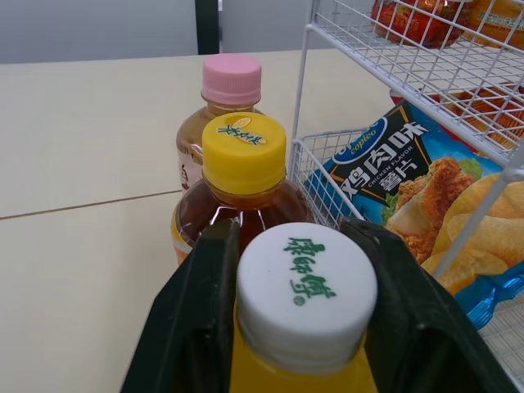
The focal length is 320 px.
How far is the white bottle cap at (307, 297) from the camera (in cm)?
7.5
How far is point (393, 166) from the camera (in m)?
0.218
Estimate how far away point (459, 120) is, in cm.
13.1
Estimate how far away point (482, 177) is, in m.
0.183
